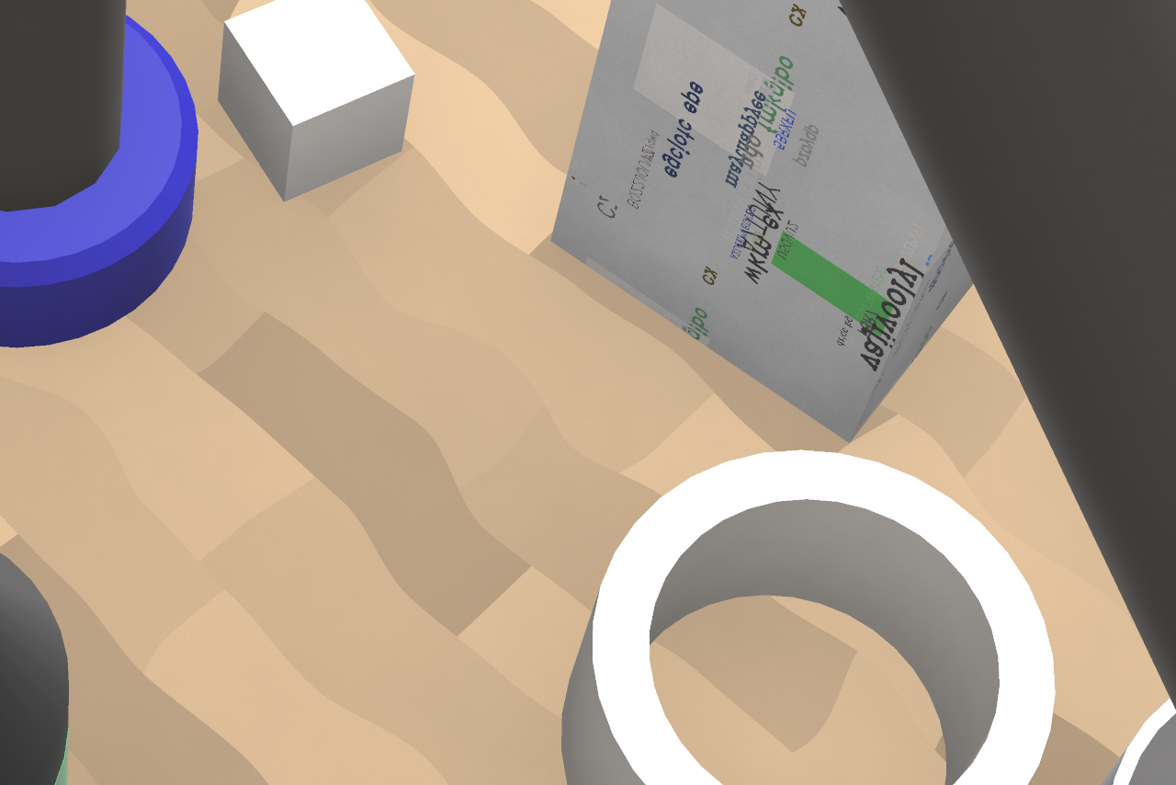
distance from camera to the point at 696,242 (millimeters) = 764
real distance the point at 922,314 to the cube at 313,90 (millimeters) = 151
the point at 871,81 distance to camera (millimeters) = 683
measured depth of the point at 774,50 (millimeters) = 695
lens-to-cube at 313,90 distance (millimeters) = 775
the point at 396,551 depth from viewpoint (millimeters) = 756
